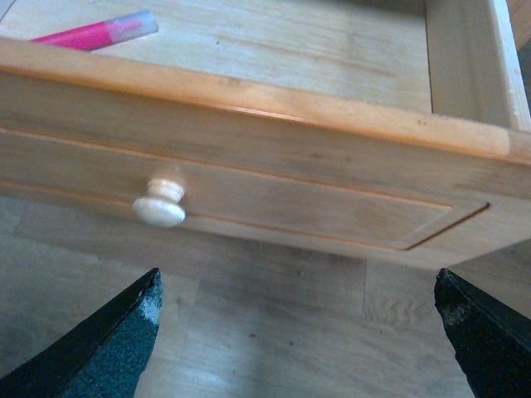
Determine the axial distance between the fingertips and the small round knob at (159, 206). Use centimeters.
5.6 centimeters.
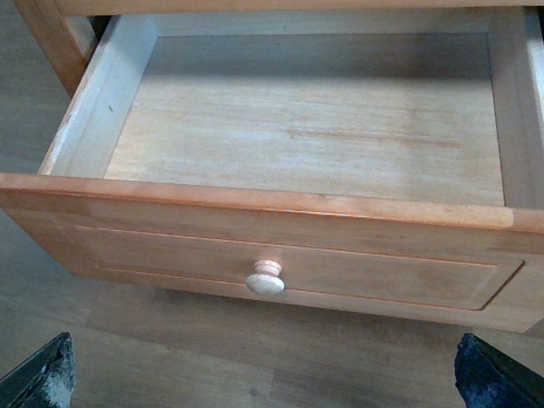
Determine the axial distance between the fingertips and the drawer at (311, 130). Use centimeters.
32.5 centimeters.
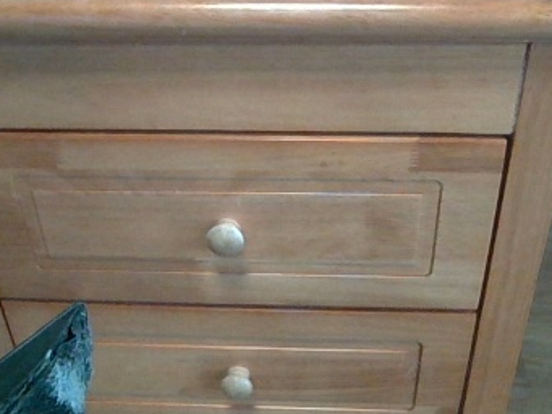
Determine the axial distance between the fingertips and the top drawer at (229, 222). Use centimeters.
29.7 centimeters.
